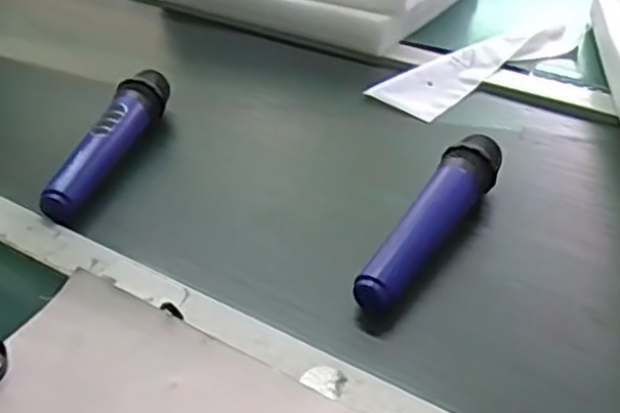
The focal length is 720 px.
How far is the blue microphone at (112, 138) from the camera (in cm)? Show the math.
Edge pixels: (163, 75), (42, 214)
Actual size parallel to the image plane ≈ 16.8 cm
Size in the image = √((163 - 42)² + (214 - 75)²) = 184 px
Distance = focal length · actual size / size in the image = 720 · 16.8 / 184 = 65.7 cm
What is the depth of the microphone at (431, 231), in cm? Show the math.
Edge pixels: (493, 140), (357, 305)
Actual size parallel to the image plane ≈ 16.7 cm
Size in the image = √((493 - 357)² + (305 - 140)²) = 214 px
Distance = focal length · actual size / size in the image = 720 · 16.7 / 214 = 56.2 cm
